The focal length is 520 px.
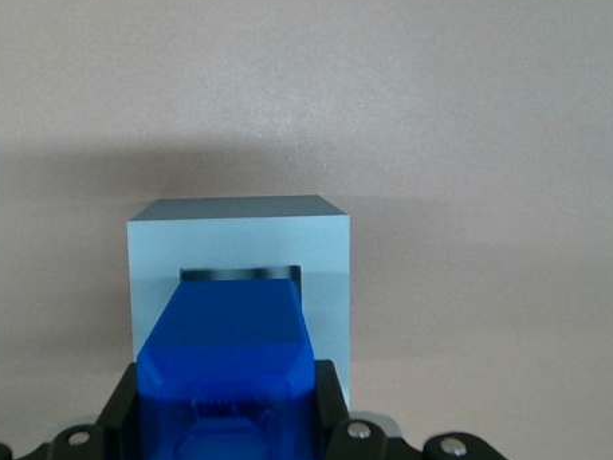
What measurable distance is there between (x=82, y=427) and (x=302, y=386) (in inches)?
2.19

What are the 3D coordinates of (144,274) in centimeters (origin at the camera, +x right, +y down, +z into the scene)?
(-6.6, 1.8, 20.8)

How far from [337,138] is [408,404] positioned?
0.539 feet

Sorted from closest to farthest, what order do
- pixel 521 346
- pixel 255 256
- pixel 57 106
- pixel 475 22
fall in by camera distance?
pixel 255 256
pixel 57 106
pixel 475 22
pixel 521 346

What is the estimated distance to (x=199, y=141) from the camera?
279 millimetres

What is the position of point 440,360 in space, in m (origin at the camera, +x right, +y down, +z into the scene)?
(0.079, 0.077, 0.319)

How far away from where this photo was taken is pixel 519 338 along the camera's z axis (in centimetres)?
32.4

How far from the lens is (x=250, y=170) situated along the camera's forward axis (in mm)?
286

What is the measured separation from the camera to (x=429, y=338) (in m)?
0.316

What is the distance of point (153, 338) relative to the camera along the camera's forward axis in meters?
0.150

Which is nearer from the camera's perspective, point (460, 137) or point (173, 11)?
point (173, 11)

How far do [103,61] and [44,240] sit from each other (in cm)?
10.4

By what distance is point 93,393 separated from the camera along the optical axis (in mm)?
293

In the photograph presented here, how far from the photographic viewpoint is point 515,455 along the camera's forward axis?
0.336 metres

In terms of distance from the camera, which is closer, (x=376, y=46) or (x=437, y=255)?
(x=376, y=46)

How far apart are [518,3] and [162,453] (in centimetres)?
29.0

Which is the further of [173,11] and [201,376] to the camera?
[173,11]

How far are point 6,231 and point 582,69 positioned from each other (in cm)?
33.9

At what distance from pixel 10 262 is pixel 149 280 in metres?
0.120

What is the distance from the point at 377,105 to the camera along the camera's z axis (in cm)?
29.0

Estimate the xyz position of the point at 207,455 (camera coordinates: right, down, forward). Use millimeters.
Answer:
(-24, 55, 127)

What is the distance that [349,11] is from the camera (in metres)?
0.279

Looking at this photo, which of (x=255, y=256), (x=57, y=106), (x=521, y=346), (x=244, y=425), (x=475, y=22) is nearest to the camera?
(x=244, y=425)
